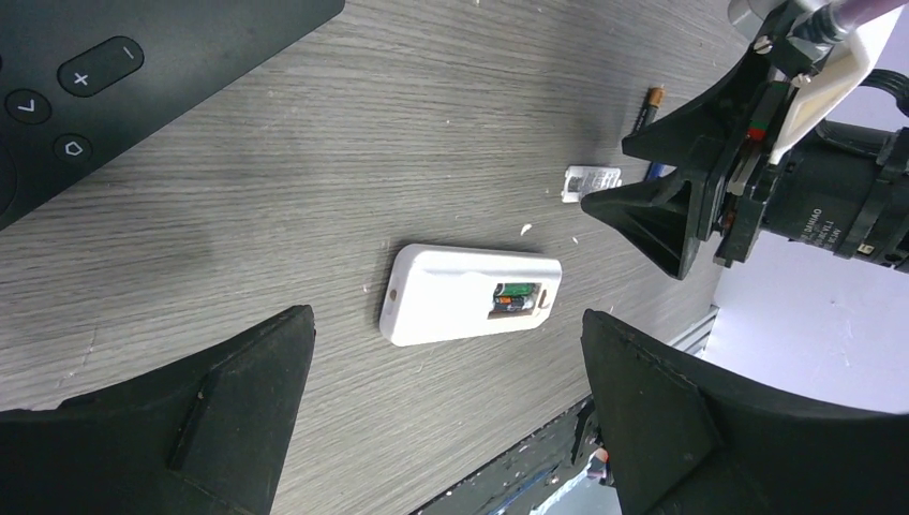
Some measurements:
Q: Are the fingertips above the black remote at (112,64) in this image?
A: No.
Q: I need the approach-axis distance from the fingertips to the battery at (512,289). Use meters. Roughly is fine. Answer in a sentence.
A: The axial distance from the jaws to the battery at (512,289) is 0.08 m.
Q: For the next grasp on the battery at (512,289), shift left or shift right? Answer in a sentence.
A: In this image, the battery at (512,289) sits on the gripper's right.
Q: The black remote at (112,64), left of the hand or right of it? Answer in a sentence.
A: Measured against the claw, the black remote at (112,64) lies left.
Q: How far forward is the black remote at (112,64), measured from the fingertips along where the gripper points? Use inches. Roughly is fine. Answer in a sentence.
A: Along the tool axis, the black remote at (112,64) sits beyond the tool tip by 1 in.
